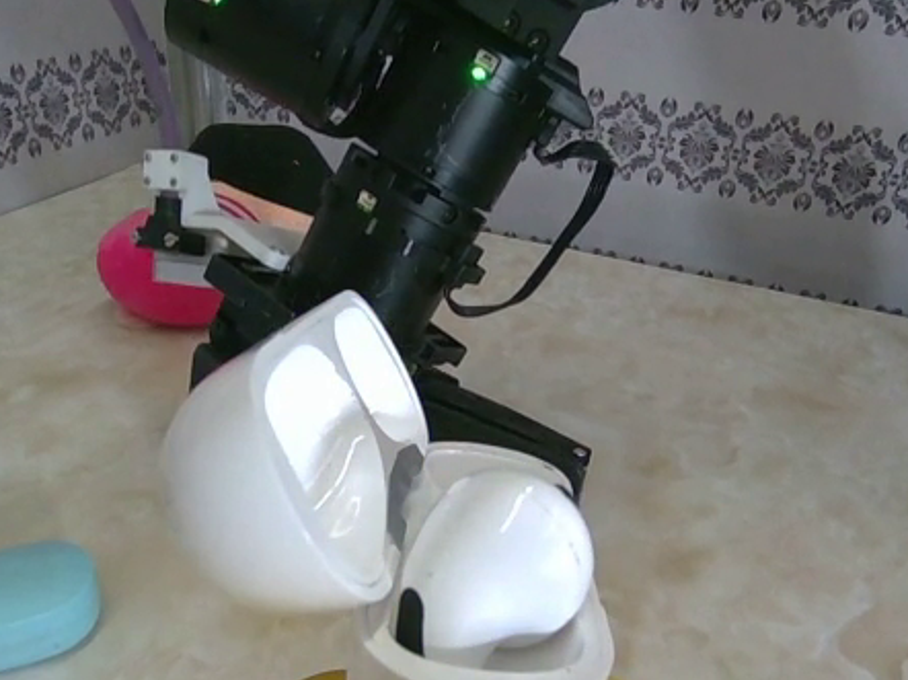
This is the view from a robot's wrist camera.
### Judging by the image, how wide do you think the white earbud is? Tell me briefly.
My estimate is 0.6 in.

